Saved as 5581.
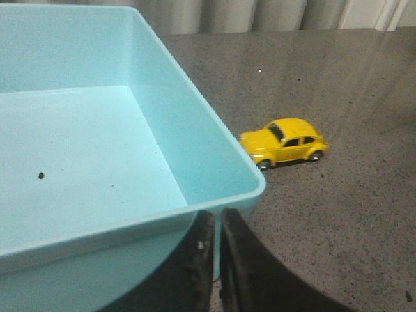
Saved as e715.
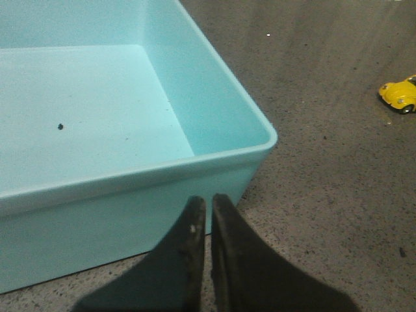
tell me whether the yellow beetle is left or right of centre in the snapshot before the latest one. right
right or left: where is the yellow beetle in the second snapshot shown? right
